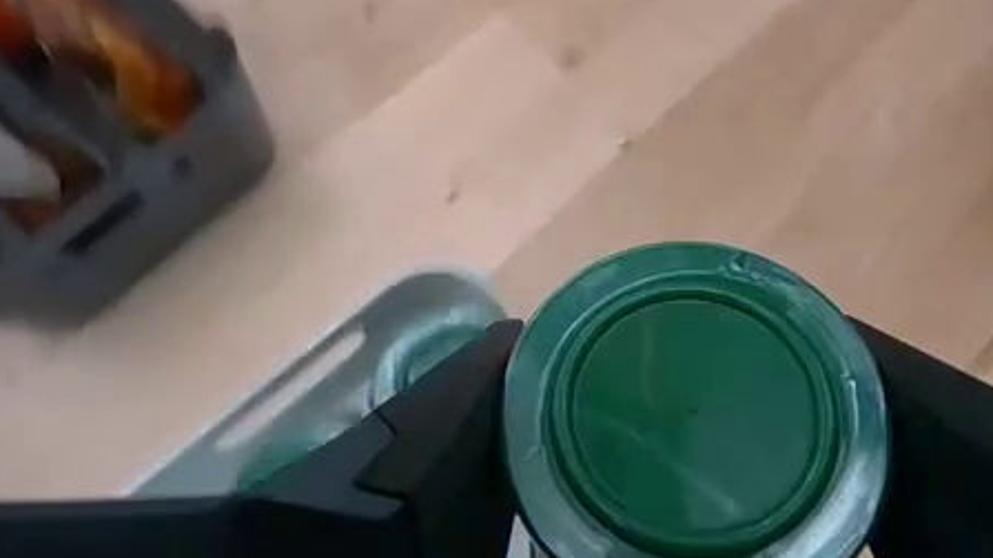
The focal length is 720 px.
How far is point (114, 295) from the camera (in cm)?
28.4
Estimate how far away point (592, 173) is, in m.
0.34
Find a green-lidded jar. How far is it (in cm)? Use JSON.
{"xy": [697, 412], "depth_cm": 8.0}
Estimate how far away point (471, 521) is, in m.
0.07
